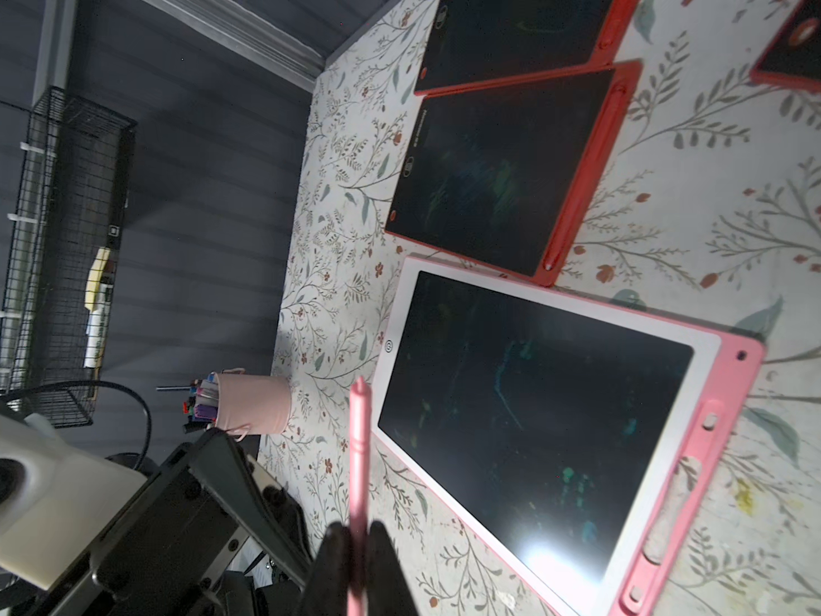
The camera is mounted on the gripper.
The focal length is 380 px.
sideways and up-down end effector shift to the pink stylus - right by 0.0 cm; up by 2.1 cm
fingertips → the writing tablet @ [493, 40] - 40.1 cm
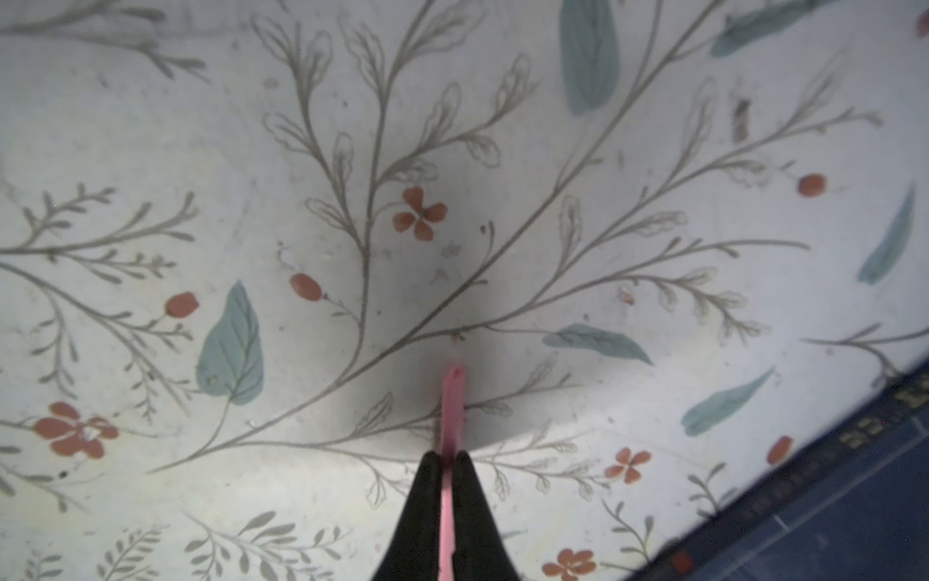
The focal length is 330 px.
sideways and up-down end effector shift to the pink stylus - right by 0.0 cm; up by 2.3 cm
